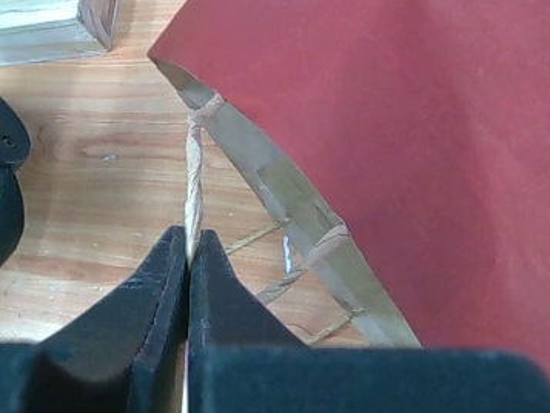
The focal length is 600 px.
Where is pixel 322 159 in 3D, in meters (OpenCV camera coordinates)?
(0.016, -0.016, 0.208)

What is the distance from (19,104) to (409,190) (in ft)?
1.223

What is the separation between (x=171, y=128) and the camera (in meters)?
0.433

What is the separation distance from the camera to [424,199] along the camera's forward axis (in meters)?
0.222

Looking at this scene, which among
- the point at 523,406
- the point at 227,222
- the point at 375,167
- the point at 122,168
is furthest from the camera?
the point at 122,168

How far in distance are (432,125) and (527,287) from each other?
6.6 centimetres

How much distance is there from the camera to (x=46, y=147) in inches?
17.97

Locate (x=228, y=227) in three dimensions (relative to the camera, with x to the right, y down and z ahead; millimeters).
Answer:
(-31, 13, 401)

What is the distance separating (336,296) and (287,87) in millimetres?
179

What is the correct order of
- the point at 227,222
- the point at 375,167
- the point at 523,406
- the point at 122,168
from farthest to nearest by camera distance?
the point at 122,168, the point at 227,222, the point at 375,167, the point at 523,406

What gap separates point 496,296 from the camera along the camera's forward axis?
0.732 ft

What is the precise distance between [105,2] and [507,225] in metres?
0.361

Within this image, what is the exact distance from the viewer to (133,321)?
0.087 meters

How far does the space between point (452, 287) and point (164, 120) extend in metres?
0.273

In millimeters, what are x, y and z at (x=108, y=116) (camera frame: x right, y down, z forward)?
(-128, -69, 450)

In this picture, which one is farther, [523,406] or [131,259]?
[131,259]

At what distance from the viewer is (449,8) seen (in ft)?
0.737

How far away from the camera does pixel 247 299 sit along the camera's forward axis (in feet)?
0.321

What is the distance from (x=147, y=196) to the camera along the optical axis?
0.422m

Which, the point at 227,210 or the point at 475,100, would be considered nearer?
the point at 475,100

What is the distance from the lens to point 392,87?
0.221 metres

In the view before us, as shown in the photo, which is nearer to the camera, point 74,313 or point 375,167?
point 375,167
